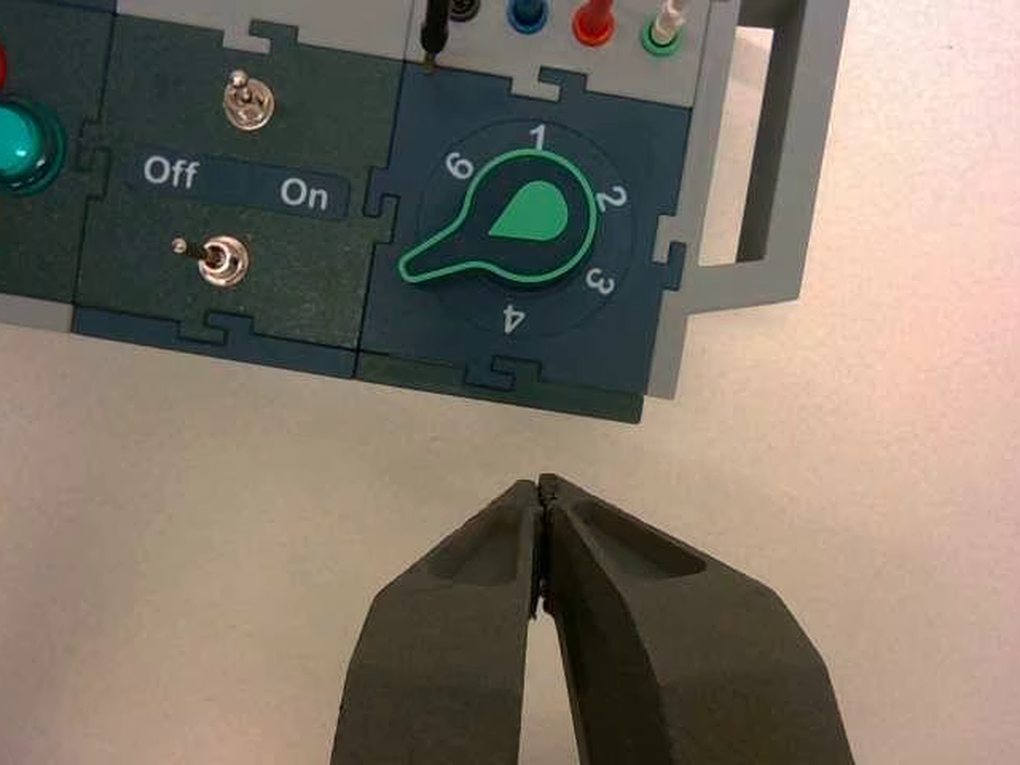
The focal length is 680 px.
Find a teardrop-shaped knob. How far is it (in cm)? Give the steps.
Location: (504, 225)
Edges: (496, 276), (498, 156)
Span in pixels = √((498 - 496)² + (276 - 156)²) = 120 px
Physical span ≈ 3.7 cm
Depth = focal length × physical span / span in pixels = 680 × 3.7 / 120 = 21.0 cm
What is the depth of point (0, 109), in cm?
21.9
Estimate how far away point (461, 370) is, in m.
0.232
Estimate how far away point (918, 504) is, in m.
0.321
